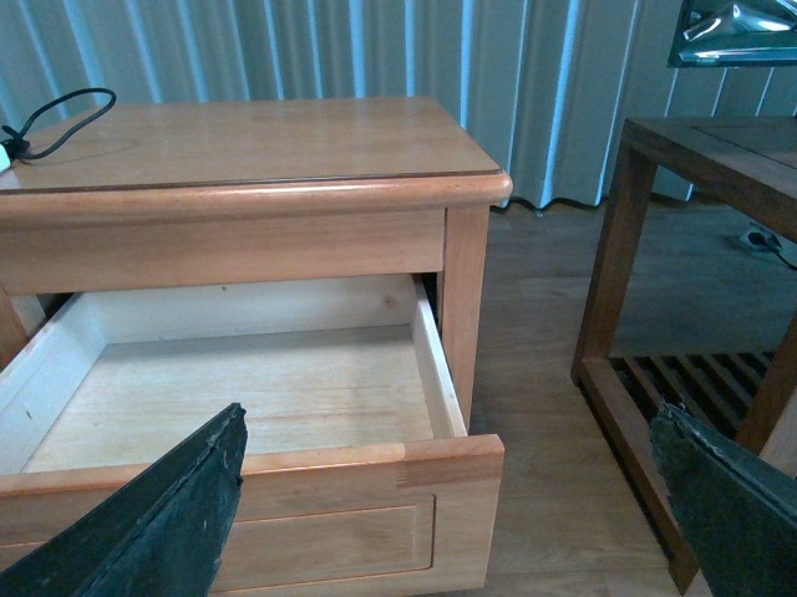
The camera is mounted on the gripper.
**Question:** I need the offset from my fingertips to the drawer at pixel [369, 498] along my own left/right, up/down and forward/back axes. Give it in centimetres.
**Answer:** left: 3, down: 17, forward: 11

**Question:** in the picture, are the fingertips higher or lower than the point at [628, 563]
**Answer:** higher

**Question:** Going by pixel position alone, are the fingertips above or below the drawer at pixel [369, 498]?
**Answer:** above

